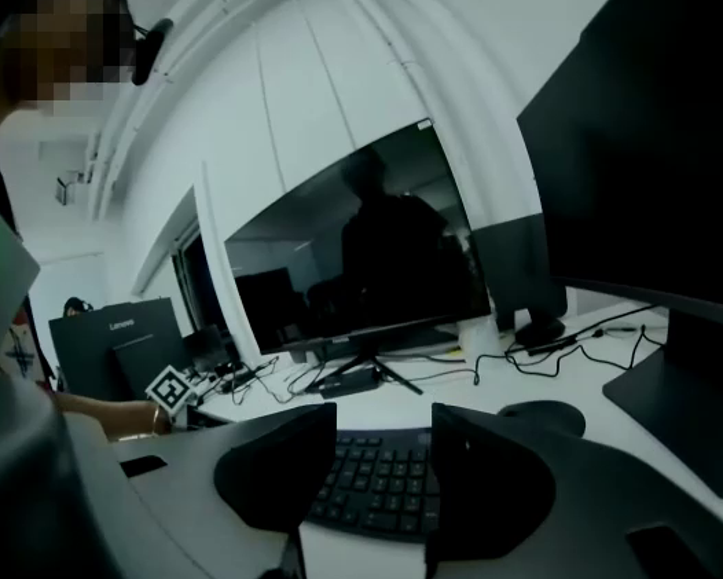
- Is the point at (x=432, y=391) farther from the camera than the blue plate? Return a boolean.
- I'd need a view that shows the blue plate, and this one doesn't.
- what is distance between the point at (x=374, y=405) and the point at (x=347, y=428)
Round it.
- The distance from the point at (x=374, y=405) to the point at (x=347, y=428) is 7 centimetres.
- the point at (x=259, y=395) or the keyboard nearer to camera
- For the point at (x=259, y=395) versus the keyboard, closer to the camera is the keyboard.
